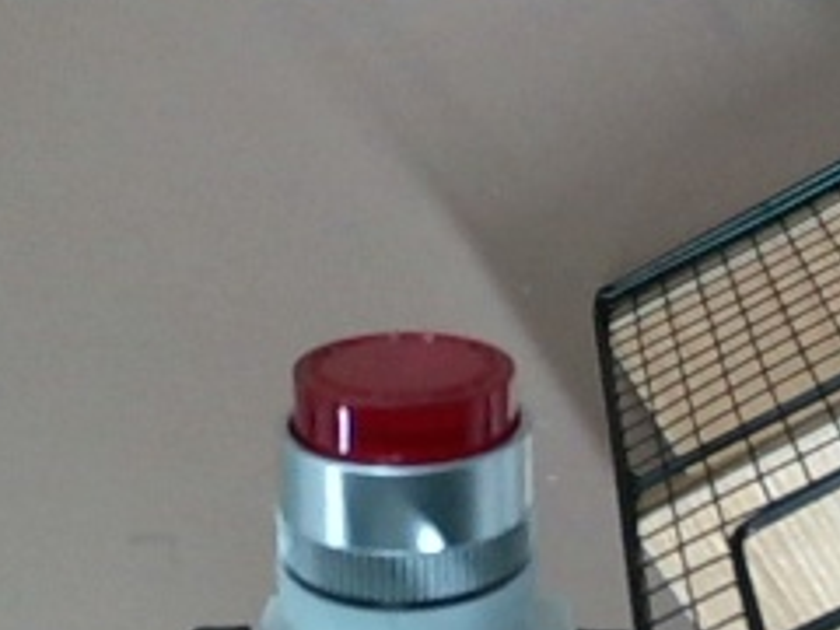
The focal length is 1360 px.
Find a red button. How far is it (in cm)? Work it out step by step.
Pixel: (386, 400)
Edges: (295, 399), (512, 399)
Apparent size = 512 - 295 = 217 px
Real size: about 2.2 cm
Distance from the camera = focal length * real size / apparent size = 1360 * 2.2 / 217 = 13.8 cm
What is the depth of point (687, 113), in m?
0.52
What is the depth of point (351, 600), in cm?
13.7
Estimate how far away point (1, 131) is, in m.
0.53
